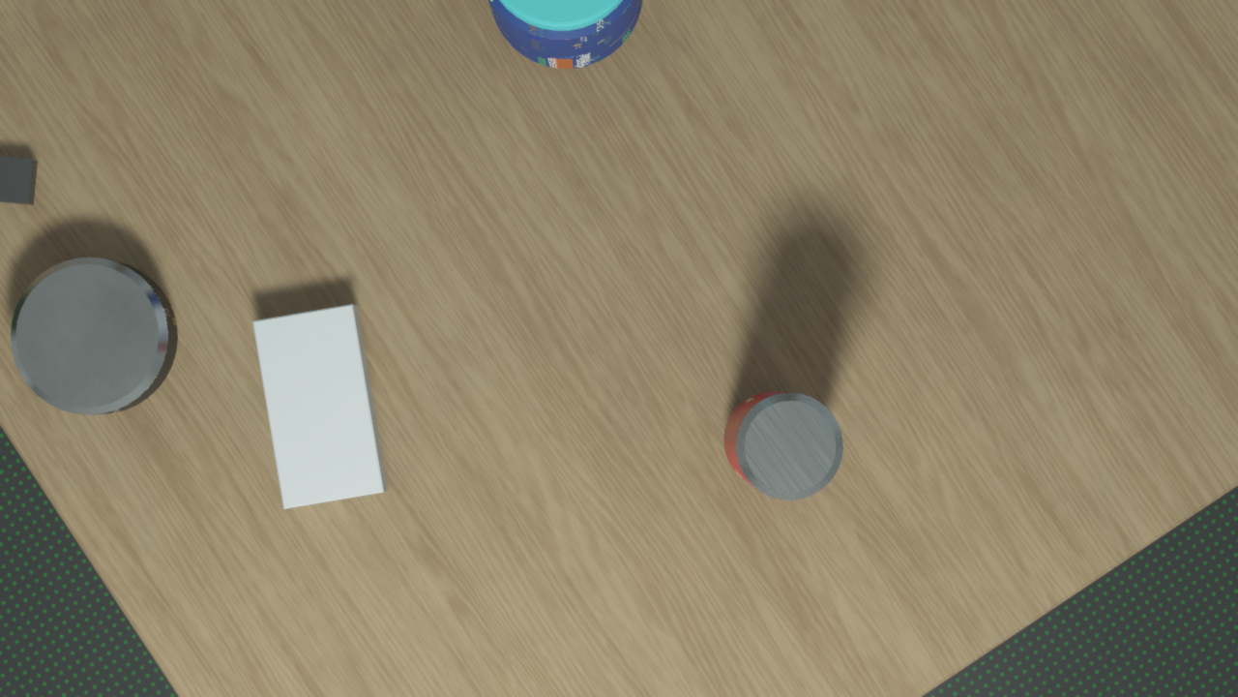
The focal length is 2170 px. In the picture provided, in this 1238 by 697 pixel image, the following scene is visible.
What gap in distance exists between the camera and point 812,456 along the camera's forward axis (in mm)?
1066

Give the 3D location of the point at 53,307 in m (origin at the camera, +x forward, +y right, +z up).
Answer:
(1.166, -0.304, 0.022)

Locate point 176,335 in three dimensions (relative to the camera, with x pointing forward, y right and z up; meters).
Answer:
(1.193, -0.243, 0.007)

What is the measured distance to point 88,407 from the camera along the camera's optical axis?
116.5 centimetres

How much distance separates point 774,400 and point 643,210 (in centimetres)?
18.0

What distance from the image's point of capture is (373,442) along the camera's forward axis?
1.177 metres

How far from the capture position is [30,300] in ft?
3.827

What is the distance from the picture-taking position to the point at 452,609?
1.198m

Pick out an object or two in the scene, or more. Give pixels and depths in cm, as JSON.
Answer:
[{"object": "can", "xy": [783, 444], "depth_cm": 106.6}]

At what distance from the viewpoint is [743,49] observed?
47.41 inches

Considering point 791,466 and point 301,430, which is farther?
point 301,430

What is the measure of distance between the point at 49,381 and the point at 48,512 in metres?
0.900

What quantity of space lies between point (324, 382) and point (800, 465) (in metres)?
0.276

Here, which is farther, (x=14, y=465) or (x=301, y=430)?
(x=14, y=465)

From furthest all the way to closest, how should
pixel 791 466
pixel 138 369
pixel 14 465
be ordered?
pixel 14 465
pixel 138 369
pixel 791 466

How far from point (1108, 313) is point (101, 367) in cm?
55.2

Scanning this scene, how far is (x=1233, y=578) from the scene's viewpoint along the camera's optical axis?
2025 mm

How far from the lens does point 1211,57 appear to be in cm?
120.4
